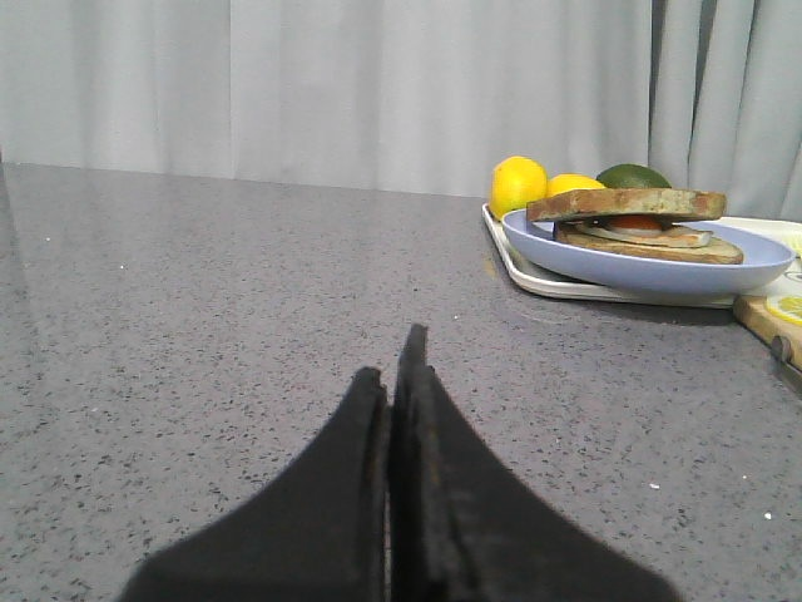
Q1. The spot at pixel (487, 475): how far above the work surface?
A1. 11.6 cm

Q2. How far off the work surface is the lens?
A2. 16.7 cm

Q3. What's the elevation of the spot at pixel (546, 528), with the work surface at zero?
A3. 11.8 cm

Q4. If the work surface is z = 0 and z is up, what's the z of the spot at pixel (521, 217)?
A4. 3.0 cm

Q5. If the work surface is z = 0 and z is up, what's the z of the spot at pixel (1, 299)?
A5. 0.0 cm

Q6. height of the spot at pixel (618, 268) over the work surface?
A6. 3.6 cm

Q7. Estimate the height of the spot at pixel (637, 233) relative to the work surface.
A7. 4.3 cm

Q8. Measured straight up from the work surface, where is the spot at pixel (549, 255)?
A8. 3.3 cm

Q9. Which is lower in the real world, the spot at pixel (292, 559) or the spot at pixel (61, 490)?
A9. the spot at pixel (61, 490)

